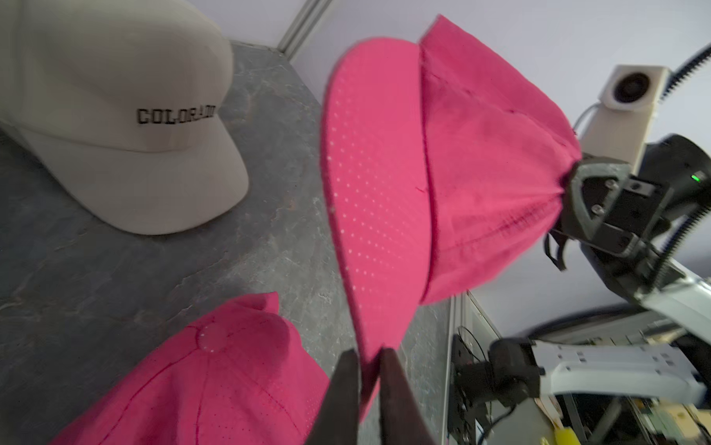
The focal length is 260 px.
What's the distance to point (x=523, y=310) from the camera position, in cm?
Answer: 76.4 cm.
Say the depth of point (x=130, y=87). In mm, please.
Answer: 225 mm.
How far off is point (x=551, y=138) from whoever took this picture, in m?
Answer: 0.144 m.
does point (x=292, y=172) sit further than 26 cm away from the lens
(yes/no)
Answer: Yes.
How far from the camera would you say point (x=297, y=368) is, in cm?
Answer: 20.6 cm.
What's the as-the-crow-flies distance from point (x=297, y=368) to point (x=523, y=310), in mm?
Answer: 786 mm.
